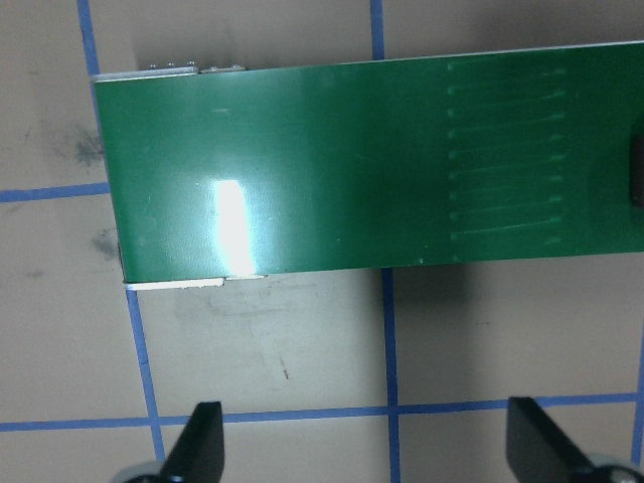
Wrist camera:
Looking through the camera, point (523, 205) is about 34.7 centimetres away.
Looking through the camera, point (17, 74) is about 40.2 centimetres away.
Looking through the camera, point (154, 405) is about 46.6 centimetres away.
